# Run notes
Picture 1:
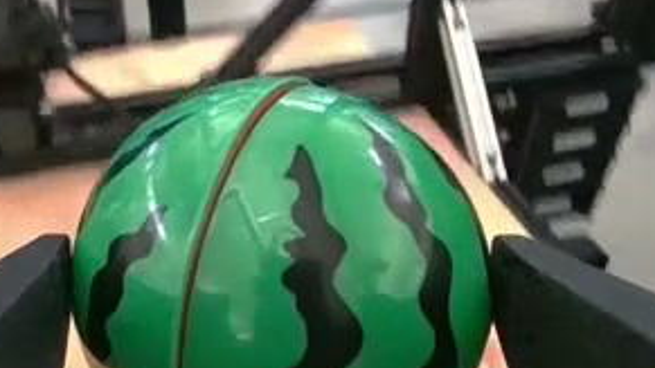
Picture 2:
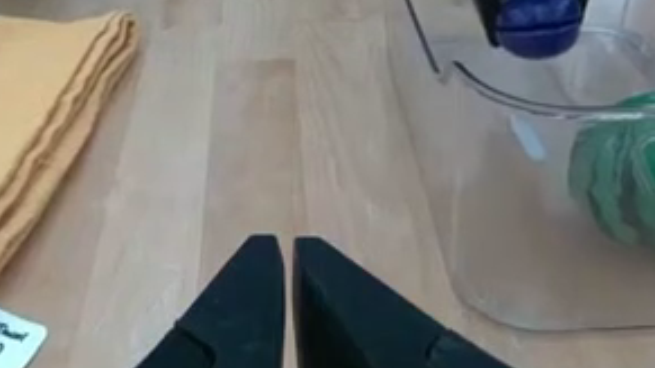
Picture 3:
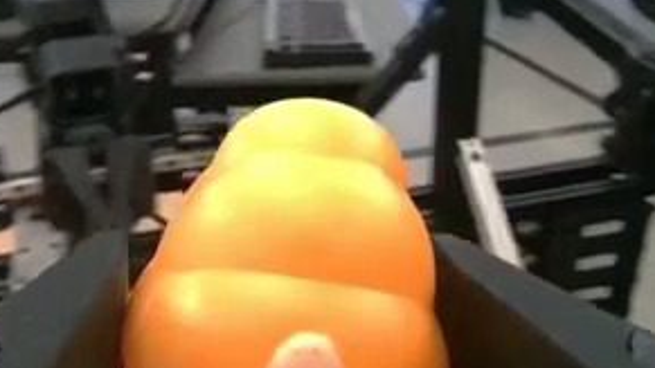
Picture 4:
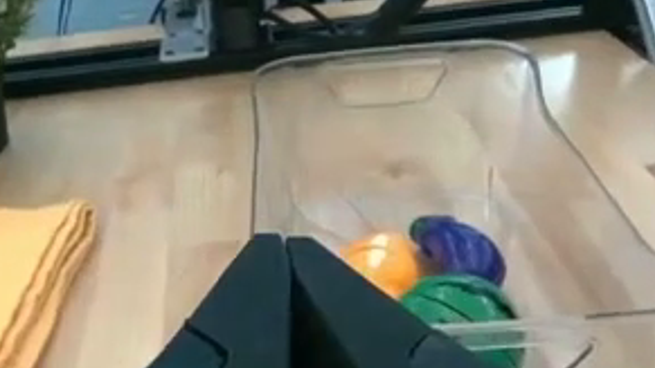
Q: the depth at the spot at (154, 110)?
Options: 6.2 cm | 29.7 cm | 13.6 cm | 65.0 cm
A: 65.0 cm
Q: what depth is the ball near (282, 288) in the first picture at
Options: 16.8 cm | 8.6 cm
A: 8.6 cm
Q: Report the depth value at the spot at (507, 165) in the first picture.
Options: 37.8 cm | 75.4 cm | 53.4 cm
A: 75.4 cm
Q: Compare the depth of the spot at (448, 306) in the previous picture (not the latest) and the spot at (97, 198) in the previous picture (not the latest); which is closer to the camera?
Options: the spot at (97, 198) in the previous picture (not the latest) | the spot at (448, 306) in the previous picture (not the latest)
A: the spot at (448, 306) in the previous picture (not the latest)
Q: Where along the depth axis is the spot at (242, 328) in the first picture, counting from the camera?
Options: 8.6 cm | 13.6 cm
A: 8.6 cm
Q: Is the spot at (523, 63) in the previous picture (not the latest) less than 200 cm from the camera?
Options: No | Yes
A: No
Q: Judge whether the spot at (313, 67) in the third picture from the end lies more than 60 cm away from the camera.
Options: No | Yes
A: No
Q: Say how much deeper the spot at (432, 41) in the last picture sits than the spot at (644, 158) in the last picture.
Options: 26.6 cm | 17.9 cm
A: 17.9 cm
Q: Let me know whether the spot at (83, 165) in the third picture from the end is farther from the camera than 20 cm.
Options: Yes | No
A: Yes
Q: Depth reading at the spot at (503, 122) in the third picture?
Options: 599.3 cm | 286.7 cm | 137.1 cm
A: 286.7 cm
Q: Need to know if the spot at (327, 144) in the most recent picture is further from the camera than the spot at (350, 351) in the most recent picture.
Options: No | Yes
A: Yes
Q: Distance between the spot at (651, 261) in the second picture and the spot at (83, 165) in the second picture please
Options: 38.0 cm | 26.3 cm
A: 26.3 cm
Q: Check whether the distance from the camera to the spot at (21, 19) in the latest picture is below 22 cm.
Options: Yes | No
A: No
